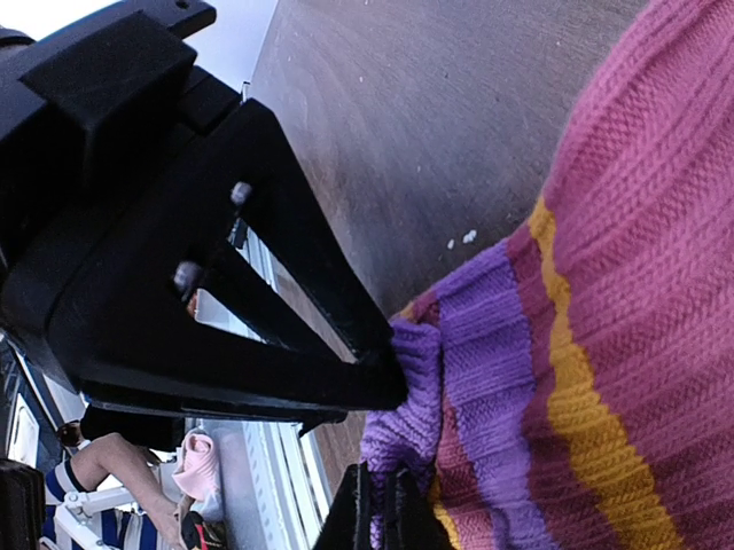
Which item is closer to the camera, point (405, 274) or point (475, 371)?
point (475, 371)

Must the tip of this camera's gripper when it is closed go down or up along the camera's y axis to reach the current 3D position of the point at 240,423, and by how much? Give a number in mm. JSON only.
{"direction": "down", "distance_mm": 71}

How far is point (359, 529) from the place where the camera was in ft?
0.209

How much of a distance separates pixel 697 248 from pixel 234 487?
39.6cm

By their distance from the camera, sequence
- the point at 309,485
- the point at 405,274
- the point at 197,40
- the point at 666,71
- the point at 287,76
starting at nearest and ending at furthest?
the point at 666,71, the point at 405,274, the point at 309,485, the point at 287,76, the point at 197,40

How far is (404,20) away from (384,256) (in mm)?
92

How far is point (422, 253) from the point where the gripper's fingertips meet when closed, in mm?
63

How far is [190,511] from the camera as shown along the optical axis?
0.365 m

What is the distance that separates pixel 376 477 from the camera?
82 mm

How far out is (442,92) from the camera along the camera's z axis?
0.105m

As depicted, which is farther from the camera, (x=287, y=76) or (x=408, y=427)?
(x=287, y=76)

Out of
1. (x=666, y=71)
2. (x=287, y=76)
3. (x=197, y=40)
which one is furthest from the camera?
(x=197, y=40)

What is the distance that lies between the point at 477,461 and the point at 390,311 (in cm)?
6.0

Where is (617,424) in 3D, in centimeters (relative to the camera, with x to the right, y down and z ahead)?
(3.4, 2.1, 4.4)

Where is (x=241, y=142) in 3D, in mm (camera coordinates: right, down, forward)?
(-26, -26, 71)

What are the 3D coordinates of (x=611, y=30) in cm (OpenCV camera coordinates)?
(4.7, -4.8, 5.6)

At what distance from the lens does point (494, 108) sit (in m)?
0.086

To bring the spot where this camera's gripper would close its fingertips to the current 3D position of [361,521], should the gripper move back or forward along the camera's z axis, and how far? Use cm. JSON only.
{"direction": "back", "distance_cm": 2.6}

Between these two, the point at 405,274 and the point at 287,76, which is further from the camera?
the point at 287,76

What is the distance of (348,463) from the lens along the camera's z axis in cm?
13.8

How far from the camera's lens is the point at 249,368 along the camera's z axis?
0.064 m

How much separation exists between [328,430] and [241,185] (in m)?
0.118

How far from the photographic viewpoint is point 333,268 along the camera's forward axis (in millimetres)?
88

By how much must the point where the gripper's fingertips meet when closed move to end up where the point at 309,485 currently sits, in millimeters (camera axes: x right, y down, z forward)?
(-33, 50, 77)

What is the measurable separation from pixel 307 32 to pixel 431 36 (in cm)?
18.0

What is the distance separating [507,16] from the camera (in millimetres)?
82

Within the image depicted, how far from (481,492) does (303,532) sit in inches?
6.09
